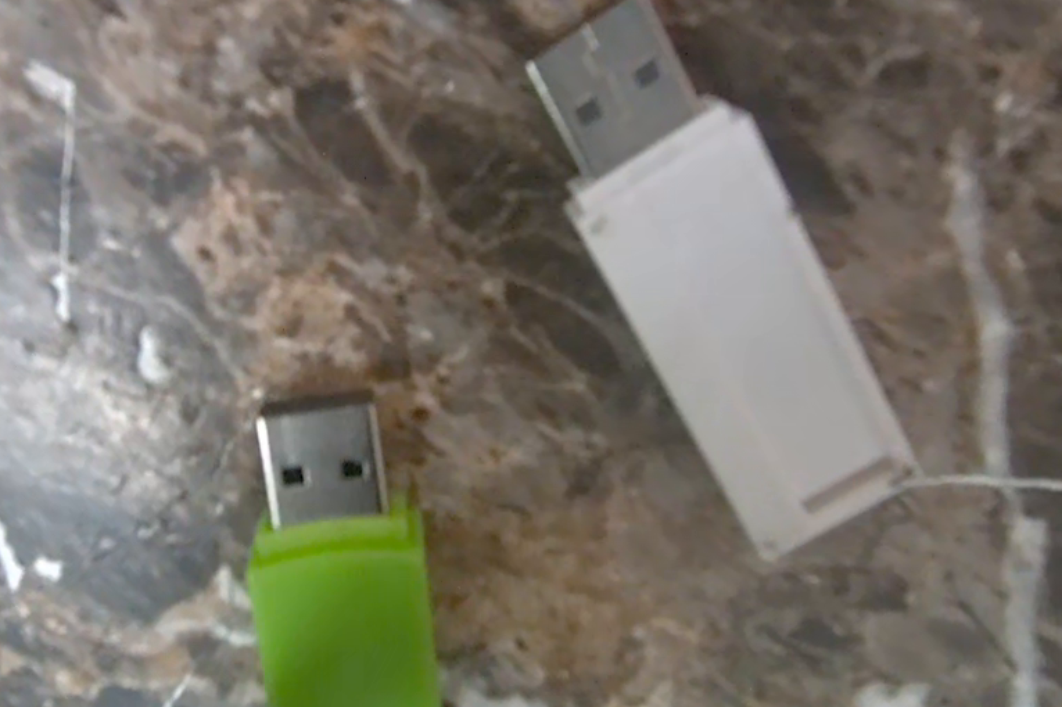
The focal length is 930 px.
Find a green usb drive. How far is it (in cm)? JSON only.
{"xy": [340, 549], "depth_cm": 9.4}
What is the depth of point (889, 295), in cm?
9.5
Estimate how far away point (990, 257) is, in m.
0.09
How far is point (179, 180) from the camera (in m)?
0.09
